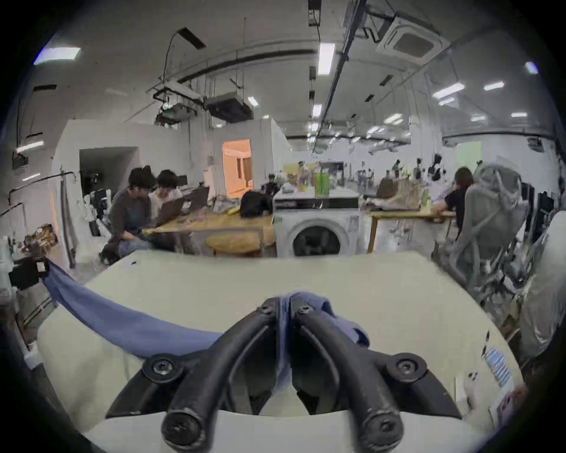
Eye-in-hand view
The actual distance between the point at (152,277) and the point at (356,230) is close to 1.273 meters.
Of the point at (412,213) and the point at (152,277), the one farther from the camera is the point at (412,213).
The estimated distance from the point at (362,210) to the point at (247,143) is 5.663 meters.
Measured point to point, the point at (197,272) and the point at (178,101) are 5.737 meters apart.
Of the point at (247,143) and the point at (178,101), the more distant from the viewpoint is the point at (247,143).
